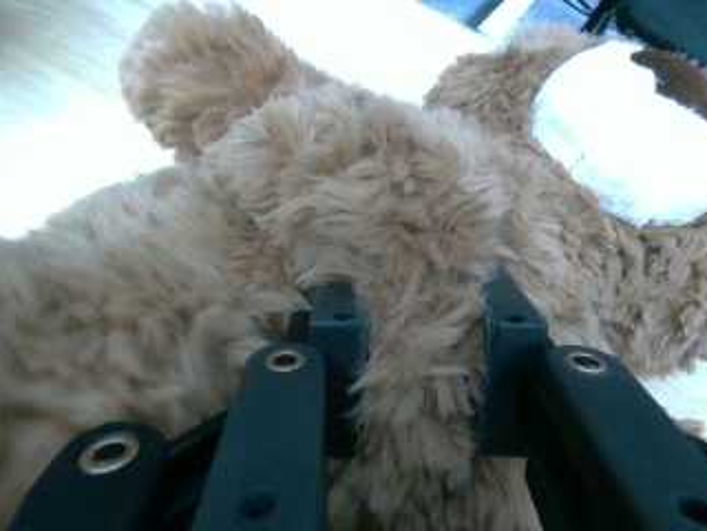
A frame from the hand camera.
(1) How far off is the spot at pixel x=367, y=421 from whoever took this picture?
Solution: 7.7 cm
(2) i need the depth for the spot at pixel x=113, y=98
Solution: 25.1 cm
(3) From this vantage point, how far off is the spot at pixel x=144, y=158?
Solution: 23.6 cm
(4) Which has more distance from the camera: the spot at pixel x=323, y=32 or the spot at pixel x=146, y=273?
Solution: The spot at pixel x=323, y=32
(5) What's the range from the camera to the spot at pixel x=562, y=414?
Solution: 6.0 cm
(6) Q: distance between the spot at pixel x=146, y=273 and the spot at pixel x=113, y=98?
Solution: 20.6 cm
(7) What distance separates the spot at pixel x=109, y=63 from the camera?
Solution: 26.3 cm
